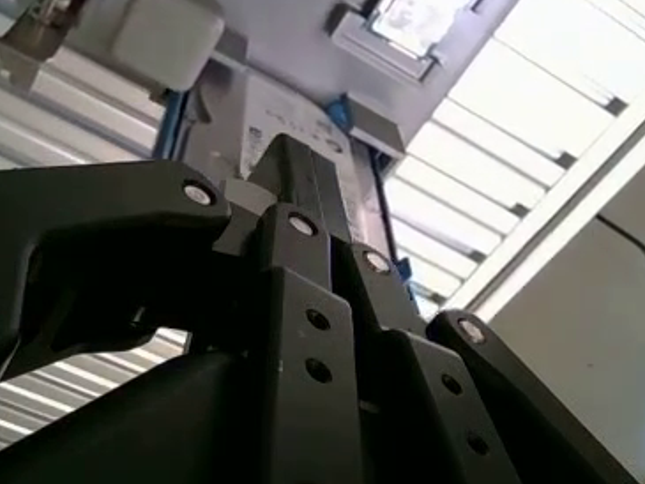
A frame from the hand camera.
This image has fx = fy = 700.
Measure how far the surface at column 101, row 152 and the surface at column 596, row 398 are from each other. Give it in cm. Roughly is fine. 159
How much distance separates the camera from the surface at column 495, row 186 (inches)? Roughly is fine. 16
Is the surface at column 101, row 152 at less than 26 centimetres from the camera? no
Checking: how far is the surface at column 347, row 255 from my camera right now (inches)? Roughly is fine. 5
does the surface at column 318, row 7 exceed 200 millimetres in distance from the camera yes
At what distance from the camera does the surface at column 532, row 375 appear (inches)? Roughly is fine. 5
